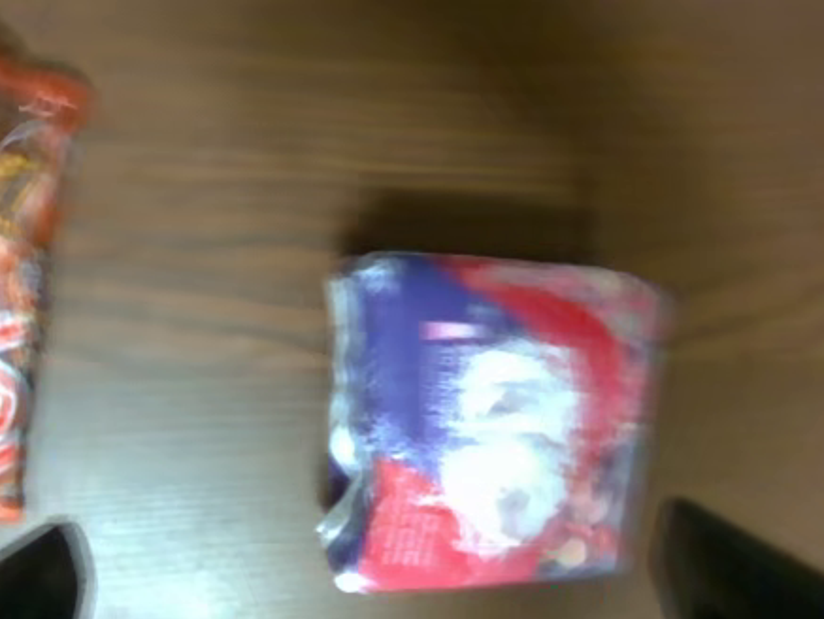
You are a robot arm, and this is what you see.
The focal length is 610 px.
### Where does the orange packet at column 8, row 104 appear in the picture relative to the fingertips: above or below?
above

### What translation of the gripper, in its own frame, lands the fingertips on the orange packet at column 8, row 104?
left by 12.7 cm; up by 5.6 cm; forward by 16.5 cm

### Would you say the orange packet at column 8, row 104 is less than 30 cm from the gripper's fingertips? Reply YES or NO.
YES

